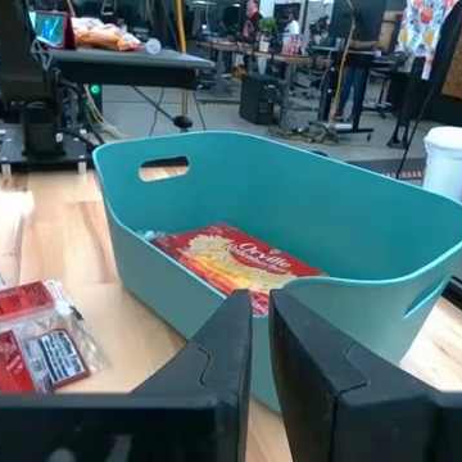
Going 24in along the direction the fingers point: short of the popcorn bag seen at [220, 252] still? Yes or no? no
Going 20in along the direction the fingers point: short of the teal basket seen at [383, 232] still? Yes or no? no
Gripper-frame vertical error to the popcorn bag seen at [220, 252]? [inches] 3.9in down
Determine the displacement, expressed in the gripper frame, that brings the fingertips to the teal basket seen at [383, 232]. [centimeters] 12.1cm right / 6.7cm down / 23.1cm forward
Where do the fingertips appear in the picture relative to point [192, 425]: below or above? above
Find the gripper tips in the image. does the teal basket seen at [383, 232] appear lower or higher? higher
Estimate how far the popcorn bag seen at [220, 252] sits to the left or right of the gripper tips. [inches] 0.6in left
